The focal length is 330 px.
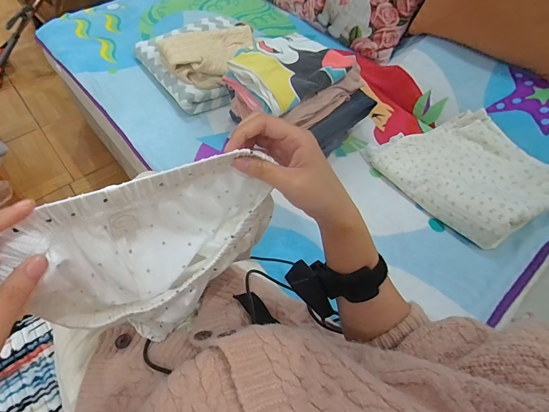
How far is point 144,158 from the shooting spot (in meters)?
0.780

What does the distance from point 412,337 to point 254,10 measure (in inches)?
47.30

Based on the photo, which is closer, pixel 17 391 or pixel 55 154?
pixel 17 391

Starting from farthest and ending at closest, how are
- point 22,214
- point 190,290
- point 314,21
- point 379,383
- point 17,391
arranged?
point 314,21, point 17,391, point 190,290, point 379,383, point 22,214

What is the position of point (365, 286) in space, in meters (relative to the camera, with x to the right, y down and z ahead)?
(0.092, 0.083, 0.351)

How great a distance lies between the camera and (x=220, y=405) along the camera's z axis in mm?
280

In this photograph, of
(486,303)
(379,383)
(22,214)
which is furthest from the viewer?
(486,303)

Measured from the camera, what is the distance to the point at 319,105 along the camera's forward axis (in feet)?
2.370

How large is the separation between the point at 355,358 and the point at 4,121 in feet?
5.810

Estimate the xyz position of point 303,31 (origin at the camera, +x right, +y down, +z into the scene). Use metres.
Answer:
(0.091, -0.581, 1.108)

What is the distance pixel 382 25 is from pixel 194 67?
551 mm

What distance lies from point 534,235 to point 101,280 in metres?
0.789

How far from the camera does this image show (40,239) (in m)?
0.211

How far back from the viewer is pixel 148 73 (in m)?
0.921

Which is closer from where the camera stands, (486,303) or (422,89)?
(486,303)

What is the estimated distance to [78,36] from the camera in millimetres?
1043

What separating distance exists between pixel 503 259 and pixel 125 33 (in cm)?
121.5

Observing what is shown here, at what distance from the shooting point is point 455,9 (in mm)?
1024

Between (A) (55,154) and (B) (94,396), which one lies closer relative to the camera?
(B) (94,396)

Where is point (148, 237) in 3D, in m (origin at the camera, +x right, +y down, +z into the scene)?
(-0.121, 0.030, 0.298)

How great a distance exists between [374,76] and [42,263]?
3.314ft

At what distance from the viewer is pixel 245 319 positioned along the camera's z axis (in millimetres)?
415

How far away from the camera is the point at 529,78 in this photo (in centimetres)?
82.3
